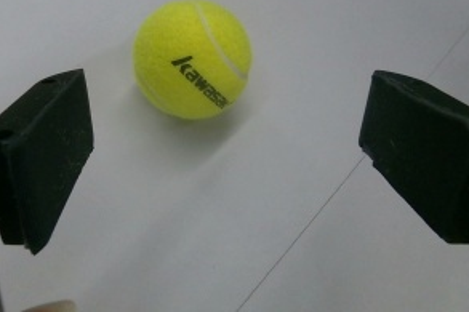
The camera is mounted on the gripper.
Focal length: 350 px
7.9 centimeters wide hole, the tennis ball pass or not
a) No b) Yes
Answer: b
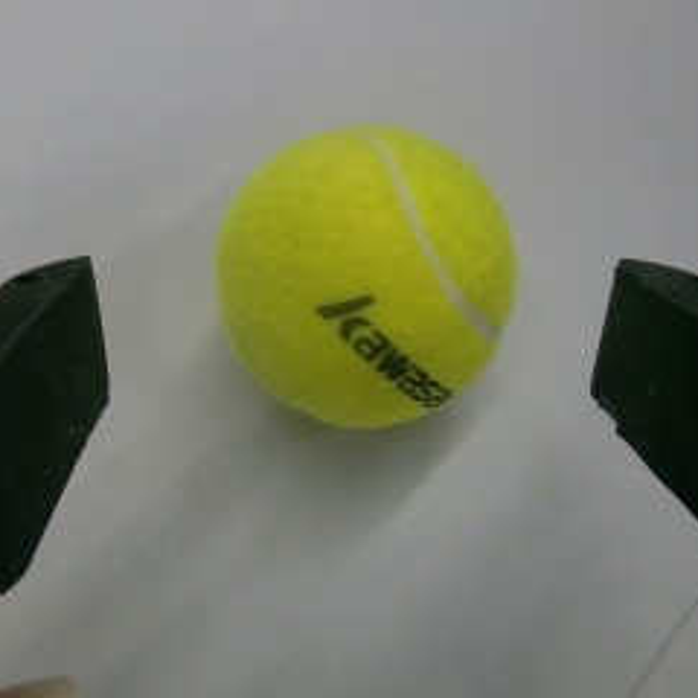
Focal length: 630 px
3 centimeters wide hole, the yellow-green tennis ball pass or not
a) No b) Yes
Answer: a
